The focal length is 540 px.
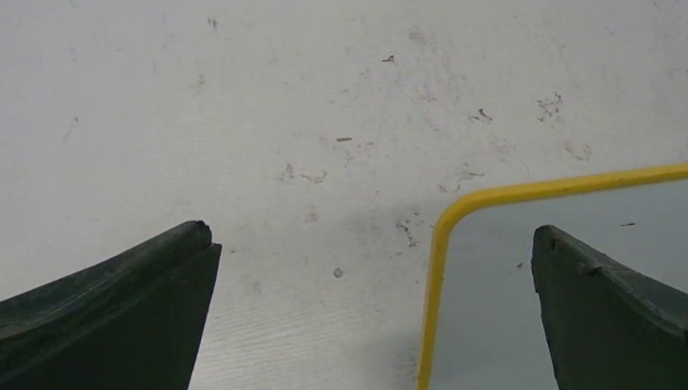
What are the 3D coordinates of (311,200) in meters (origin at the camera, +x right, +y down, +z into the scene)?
(-0.023, 0.004, 0.415)

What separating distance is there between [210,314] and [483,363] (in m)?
0.190

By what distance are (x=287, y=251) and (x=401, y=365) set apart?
0.371ft

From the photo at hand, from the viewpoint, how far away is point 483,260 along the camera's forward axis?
0.231m

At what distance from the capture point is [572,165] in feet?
1.483

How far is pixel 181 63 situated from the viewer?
0.450m

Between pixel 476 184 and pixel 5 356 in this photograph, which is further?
pixel 476 184

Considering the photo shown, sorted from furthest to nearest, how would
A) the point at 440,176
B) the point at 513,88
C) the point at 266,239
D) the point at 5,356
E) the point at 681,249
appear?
the point at 513,88 > the point at 440,176 > the point at 266,239 > the point at 681,249 > the point at 5,356

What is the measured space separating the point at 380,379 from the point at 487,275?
165mm

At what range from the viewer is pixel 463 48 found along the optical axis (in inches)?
19.23

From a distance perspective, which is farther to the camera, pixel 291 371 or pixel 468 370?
pixel 291 371

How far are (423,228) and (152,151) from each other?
0.699ft

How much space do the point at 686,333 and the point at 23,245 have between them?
1.333 feet

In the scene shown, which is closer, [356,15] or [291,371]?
[291,371]

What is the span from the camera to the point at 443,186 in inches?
16.98

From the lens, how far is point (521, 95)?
0.475m

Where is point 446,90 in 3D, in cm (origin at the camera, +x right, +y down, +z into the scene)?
(9.1, -9.2, 46.8)

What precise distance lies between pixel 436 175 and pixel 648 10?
323mm

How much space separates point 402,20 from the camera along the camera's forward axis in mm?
494

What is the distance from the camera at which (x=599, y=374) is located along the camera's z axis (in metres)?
0.097

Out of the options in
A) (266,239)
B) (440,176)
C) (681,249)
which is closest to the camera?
(681,249)

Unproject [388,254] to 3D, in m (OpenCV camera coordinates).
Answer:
(0.035, 0.044, 0.405)

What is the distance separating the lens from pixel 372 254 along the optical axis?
0.404 metres
